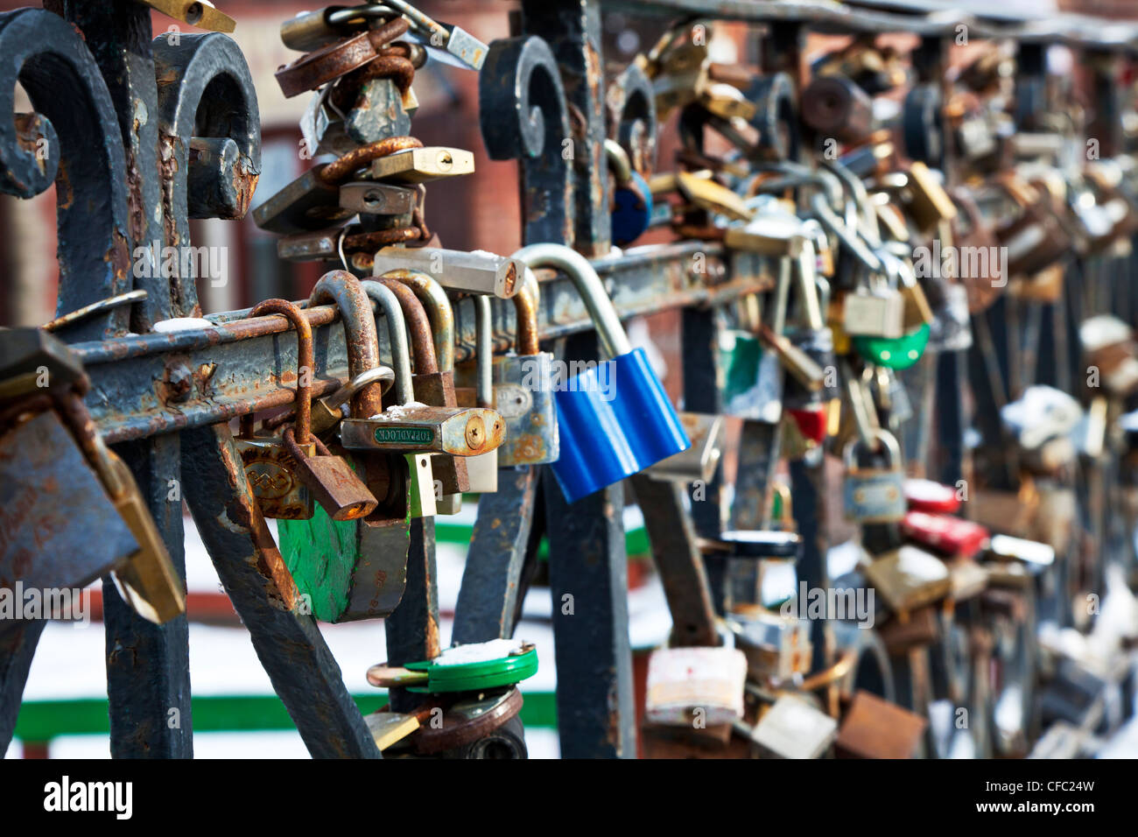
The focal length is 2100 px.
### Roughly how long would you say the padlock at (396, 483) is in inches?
The longest visible dimension of the padlock at (396, 483) is 4.9 inches.

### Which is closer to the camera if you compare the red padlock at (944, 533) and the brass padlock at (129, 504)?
For the red padlock at (944, 533) versus the brass padlock at (129, 504), closer to the camera is the brass padlock.

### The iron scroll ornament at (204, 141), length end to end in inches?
Measured along its longest side, the iron scroll ornament at (204, 141) is about 4.0 inches.

